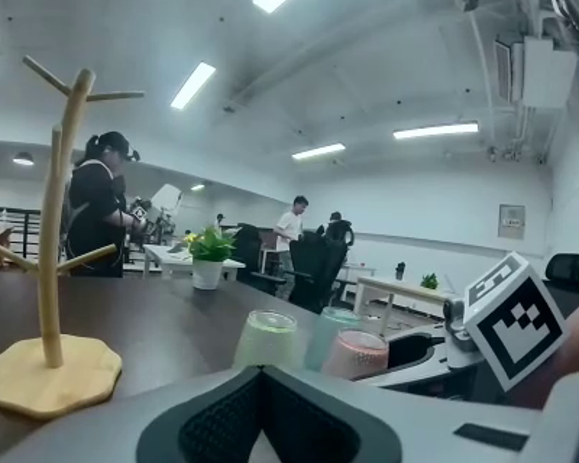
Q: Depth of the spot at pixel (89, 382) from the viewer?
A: About 13.1 centimeters.
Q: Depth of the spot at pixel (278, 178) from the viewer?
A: About 604.5 centimeters.
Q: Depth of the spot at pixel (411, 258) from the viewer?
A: About 437.5 centimeters.
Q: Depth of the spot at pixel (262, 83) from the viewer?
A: About 321.8 centimeters.
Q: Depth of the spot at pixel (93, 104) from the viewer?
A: About 278.4 centimeters.
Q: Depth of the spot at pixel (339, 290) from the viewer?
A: About 226.9 centimeters.
